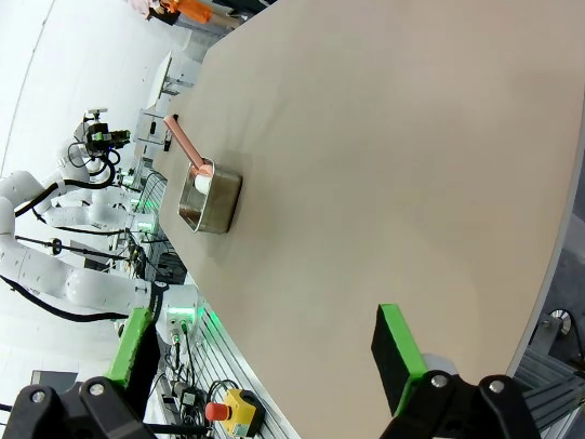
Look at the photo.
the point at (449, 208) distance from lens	28.1cm
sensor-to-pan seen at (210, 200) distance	61.8cm
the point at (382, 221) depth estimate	34.5cm
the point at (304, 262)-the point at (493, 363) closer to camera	the point at (493, 363)
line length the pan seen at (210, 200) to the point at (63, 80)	448.8cm
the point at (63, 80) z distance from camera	390.7cm
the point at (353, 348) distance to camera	33.8cm
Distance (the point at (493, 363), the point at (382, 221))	16.3cm
